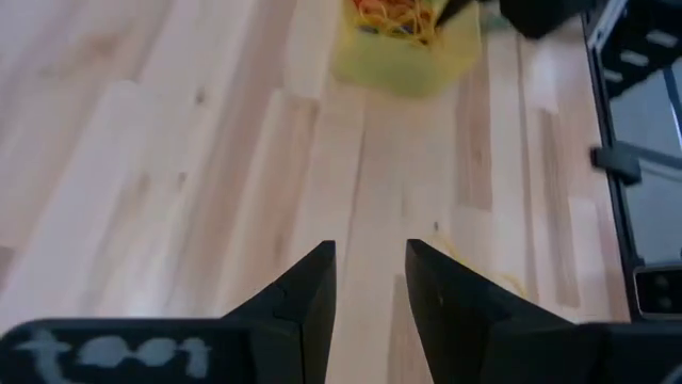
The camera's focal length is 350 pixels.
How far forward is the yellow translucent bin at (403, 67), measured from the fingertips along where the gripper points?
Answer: 0.233 m
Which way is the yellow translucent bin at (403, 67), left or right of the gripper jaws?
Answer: Right
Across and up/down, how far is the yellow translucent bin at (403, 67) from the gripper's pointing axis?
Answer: Right 0.043 m; up 0.058 m
